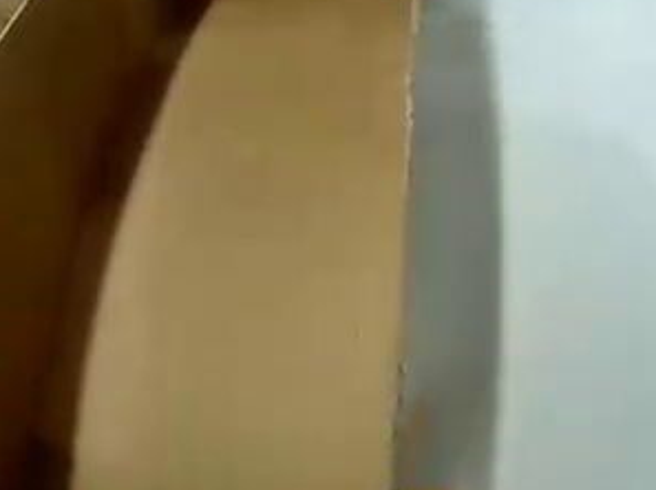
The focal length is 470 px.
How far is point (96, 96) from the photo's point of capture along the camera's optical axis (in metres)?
0.201

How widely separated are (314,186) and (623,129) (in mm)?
137

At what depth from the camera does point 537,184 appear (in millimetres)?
168

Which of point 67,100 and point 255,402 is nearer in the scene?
point 255,402

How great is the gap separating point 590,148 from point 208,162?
162mm

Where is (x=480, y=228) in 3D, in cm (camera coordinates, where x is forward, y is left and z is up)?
(16.6, -5.6, 0.7)

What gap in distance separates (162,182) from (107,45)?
3.28 inches

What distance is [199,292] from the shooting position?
173mm

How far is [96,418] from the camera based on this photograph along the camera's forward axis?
0.534 feet

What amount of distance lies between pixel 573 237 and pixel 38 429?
23.3 cm

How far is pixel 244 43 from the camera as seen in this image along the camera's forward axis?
0.742ft

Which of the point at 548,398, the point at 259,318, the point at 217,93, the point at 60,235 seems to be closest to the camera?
the point at 548,398

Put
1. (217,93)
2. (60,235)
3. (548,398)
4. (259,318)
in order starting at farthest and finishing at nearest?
(217,93) → (60,235) → (259,318) → (548,398)

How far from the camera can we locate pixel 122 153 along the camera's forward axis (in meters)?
0.210

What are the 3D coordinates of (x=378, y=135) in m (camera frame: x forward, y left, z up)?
(0.187, -0.020, 0.045)

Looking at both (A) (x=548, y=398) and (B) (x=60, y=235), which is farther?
(B) (x=60, y=235)

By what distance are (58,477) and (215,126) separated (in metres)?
0.168

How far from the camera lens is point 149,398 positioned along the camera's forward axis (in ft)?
0.531

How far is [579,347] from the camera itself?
14.1cm

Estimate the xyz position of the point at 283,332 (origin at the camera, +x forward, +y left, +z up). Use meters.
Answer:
(0.161, 0.016, -0.030)

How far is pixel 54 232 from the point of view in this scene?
0.182 m

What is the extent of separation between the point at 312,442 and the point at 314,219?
0.265ft

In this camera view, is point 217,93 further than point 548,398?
Yes
